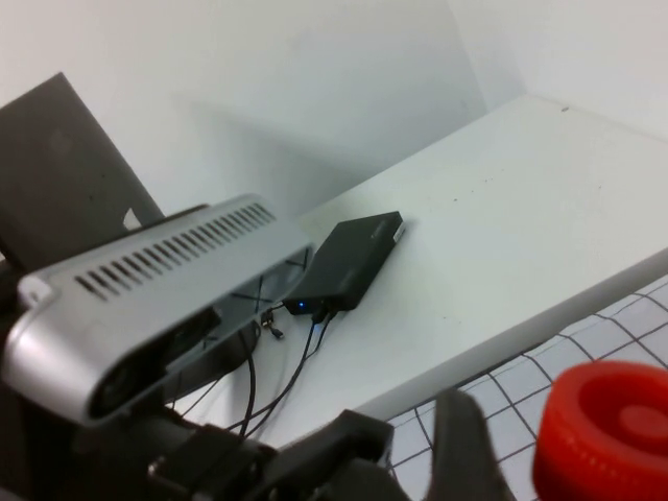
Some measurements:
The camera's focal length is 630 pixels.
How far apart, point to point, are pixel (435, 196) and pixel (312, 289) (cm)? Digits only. 27.2
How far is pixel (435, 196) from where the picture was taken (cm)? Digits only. 98.8
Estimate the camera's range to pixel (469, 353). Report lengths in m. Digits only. 0.642
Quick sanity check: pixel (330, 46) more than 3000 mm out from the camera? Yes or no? no
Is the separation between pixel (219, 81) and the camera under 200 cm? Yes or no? yes
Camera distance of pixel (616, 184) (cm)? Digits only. 76.1
